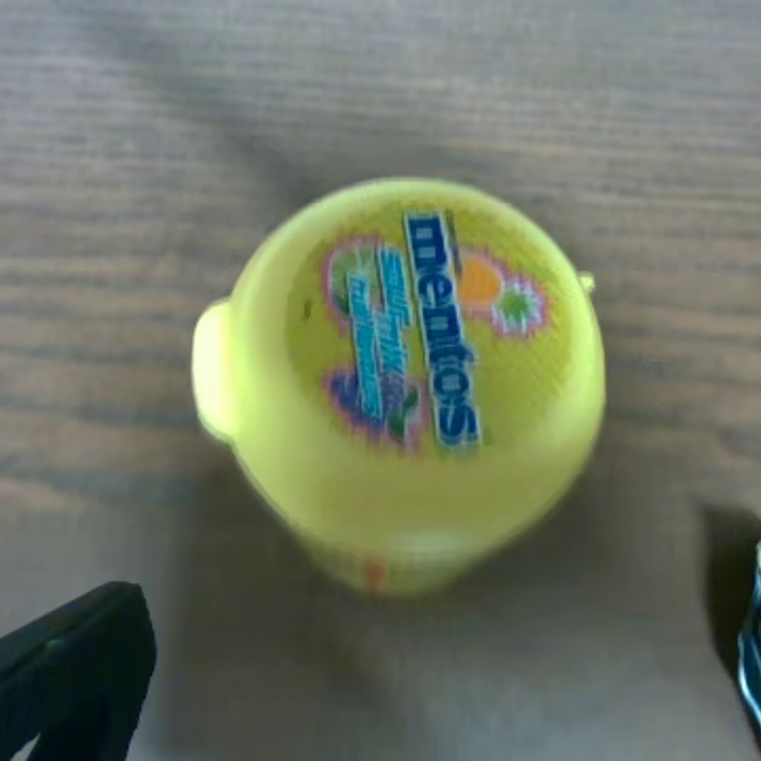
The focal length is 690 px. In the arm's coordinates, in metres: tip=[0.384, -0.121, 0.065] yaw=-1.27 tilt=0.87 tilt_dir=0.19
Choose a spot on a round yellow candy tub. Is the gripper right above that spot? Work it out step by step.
Round yellow candy tub: pixel (402, 383)
Going straight down, the gripper lands at: (413, 644)
Offset right in the image ≈ -0.010 m
Offset up in the image ≈ 0.029 m
Image right, in the arm's axes = (cos(yaw), sin(yaw)) = (cos(-1.27), sin(-1.27)) = (0.296, -0.955)
Image up, in the arm's axes = (-sin(yaw), cos(yaw)) = (0.955, 0.296)
Move = offset right × image right + offset up × image up = -0.010 × (0.296, -0.955) + 0.029 × (0.955, 0.296) = (0.025, 0.018) m
Goal = tip + move = (0.384, -0.121) + (0.025, 0.018) = (0.409, -0.103) m
Length of the move = √(0.025² + 0.018²) = 0.031 m
Lined up (within 0.02 m)? 0.031 ≥ 0.02, so no
